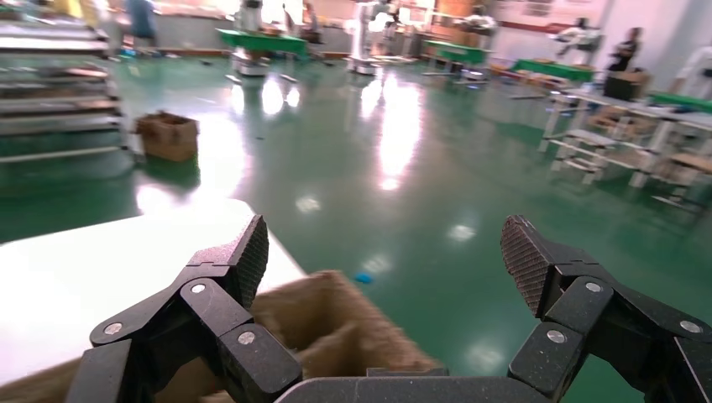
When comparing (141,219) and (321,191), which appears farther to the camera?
(321,191)

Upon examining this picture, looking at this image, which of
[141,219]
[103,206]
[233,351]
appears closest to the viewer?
[233,351]

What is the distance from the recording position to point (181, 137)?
8.162ft

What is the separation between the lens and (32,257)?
779 mm

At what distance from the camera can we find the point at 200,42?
4.967 m

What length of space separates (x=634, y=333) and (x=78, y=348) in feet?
2.567

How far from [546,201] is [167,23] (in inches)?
192.88

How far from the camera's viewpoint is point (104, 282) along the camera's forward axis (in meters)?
0.744

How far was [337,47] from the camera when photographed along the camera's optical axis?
6.007 metres

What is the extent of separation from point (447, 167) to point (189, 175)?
199.6 cm

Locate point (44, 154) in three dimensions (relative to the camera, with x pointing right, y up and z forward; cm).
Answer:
(-205.1, 33.5, 236.9)

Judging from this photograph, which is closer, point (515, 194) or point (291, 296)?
point (291, 296)

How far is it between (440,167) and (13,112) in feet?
9.522

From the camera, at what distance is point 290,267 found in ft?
2.761

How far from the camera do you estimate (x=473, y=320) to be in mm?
1667

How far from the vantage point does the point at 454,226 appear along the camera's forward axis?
91.62 inches

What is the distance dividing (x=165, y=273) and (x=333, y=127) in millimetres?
2926

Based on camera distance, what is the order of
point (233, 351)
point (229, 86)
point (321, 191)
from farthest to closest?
point (229, 86) → point (321, 191) → point (233, 351)

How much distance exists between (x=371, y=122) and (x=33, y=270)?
3.310 meters

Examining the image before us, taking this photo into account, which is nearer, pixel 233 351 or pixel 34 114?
pixel 233 351

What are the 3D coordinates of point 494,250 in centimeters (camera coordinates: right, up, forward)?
(80.2, -26.7, 215.3)

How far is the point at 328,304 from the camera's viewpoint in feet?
1.489

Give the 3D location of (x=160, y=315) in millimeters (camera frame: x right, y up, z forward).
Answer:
(-50, -28, 92)
